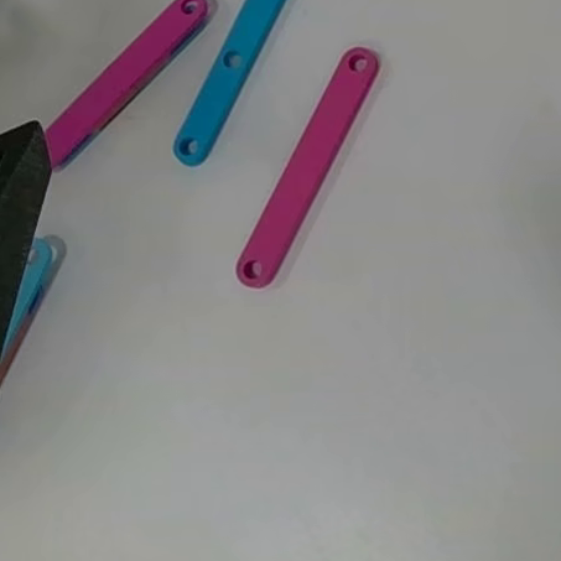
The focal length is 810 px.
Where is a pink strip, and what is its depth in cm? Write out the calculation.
Position in the image: (353, 79)
Endpoints: (247, 286), (368, 49)
Size in pixels = sqrt((368 - 247)^2 + (286 - 49)^2) = 266 px
Physical size ≈ 13.1 cm
Distance from the camera = focal length * physical size / size in pixels = 810 * 13.1 / 266 = 39.9 cm
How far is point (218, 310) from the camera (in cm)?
39.4
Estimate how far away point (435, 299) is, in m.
0.363
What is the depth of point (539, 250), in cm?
35.5
